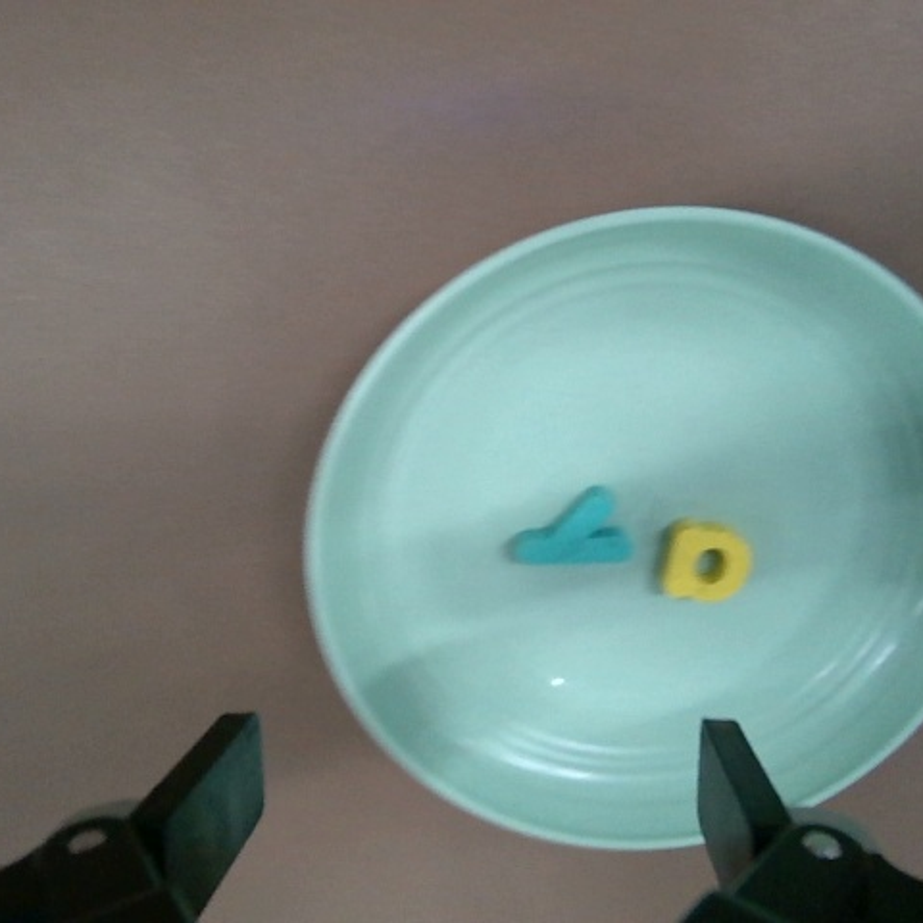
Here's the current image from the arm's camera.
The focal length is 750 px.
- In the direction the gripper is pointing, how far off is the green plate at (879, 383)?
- 5.6 cm
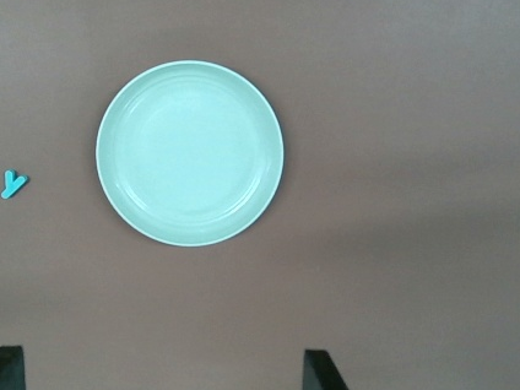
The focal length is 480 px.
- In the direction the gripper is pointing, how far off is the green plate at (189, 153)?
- 36.9 cm
